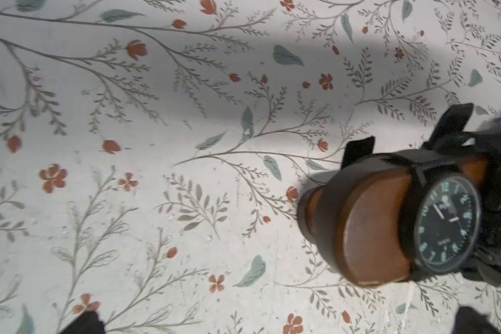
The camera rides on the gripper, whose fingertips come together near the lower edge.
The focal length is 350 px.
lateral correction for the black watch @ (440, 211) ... right
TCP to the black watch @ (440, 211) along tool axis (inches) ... 1.9
